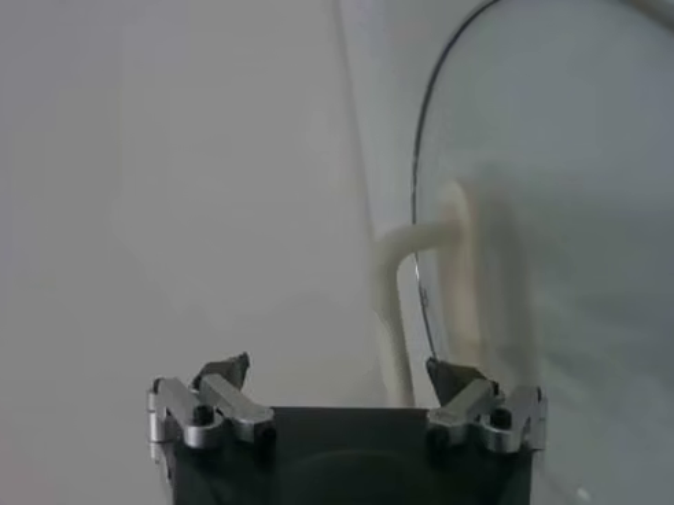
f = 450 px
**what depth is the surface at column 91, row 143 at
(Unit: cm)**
About 48.4 cm

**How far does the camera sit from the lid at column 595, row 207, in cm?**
About 15.7 cm

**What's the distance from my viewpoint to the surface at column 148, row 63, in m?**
About 0.475 m

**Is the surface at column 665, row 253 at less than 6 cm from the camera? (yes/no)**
No

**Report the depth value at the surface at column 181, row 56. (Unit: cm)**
About 47.7 cm

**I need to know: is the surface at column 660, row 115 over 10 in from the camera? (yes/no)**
No

